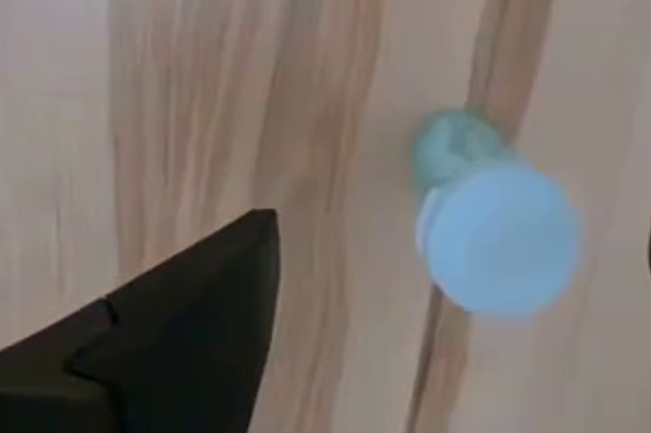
In this image, is the white cap near <497, 229> narrower than 5.2cm? (Y/N) Y
